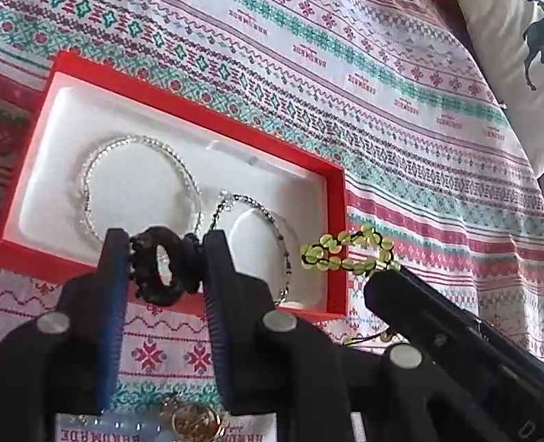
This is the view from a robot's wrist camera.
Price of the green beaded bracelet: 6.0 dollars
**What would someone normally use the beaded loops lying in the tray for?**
They look like bracelets, which are normally worn around the wrist as jewellery.

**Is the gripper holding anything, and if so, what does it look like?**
Yes, it appears to be holding a small, dark, ring-shaped item between its black fingers.

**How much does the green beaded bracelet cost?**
6.0 dollars

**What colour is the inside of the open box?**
The inside of the box is white.

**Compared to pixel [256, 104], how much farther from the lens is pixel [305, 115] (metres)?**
0.045

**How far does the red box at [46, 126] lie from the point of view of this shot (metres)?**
0.156

